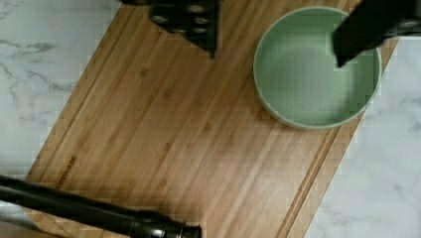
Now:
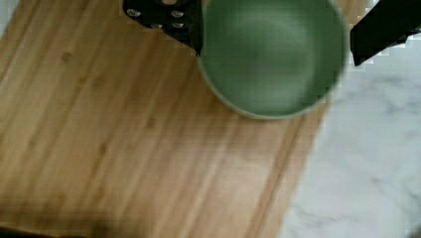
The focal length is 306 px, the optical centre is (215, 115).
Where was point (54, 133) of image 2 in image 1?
[130, 131]
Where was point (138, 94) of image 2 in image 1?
[198, 104]
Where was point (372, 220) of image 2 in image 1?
[395, 224]
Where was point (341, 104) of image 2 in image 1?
[369, 121]
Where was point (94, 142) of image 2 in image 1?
[161, 140]
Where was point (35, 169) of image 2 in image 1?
[114, 159]
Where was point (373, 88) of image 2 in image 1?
[399, 109]
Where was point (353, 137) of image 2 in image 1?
[380, 150]
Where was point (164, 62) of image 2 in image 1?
[220, 79]
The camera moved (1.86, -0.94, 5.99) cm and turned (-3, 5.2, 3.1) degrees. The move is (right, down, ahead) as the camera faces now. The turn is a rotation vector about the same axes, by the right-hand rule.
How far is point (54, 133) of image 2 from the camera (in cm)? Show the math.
Same point in image 1: (130, 131)
Lens distortion: small
With the camera's turn undone = (130, 131) rotated by (3, -5.2, -3.1) degrees = (100, 121)
Disparity in x = 100 - 54 = 46 px
Pixels from centre = 100 - 215 = -115 px
Depth = (focal length · move right - pixels from centre · move ahead) / disparity = (306 · 1.86 - (-115) · 5.99) / 46 = (569.16 - (-688.85)) / 46 = 1258.01 / 46 = 27.3 cm
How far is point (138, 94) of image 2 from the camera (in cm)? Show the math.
Same point in image 1: (198, 104)
Lens distortion: small
With the camera's turn undone = (198, 104) rotated by (3, -5.2, -3.1) degrees = (169, 89)
Disparity in x = 169 - 138 = 31 px
Pixels from centre = 169 - 215 = -46 px
Depth = (focal length · move right - pixels from centre · move ahead) / disparity = (306 · 1.86 - (-46) · 5.99) / 31 = (569.16 - (-275.54)) / 31 = 844.7 / 31 = 27.2 cm
